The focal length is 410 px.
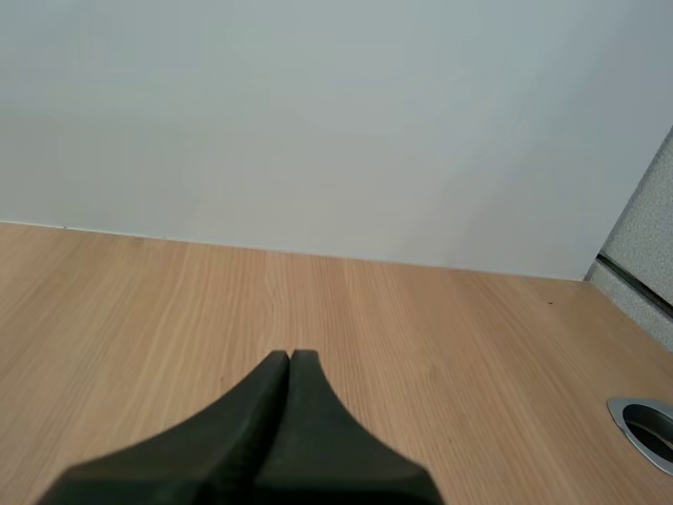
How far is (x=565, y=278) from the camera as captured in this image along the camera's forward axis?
1.719 feet

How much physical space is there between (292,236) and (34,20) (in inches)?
10.95

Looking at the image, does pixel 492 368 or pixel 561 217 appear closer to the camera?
pixel 492 368

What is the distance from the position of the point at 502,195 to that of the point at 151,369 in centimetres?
38.1

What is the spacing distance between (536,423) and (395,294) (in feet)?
0.56

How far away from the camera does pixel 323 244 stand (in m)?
0.45

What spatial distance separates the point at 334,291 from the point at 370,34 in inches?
9.27

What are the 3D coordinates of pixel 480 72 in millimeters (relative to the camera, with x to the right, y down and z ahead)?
(130, -171, 374)

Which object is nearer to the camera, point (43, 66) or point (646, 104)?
point (43, 66)

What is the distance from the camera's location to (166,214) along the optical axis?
41.4cm

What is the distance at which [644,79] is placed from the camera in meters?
0.40

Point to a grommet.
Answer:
(648, 423)

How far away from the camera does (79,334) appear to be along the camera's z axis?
0.979 ft

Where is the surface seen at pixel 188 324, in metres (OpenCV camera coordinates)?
(-0.121, 0.055, 0.329)

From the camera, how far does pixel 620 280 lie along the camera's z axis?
48.5 cm

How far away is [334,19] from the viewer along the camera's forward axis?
1.104ft

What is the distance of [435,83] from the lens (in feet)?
1.23

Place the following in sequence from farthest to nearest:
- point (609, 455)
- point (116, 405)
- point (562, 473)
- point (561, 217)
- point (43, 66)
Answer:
point (561, 217) → point (43, 66) → point (609, 455) → point (562, 473) → point (116, 405)
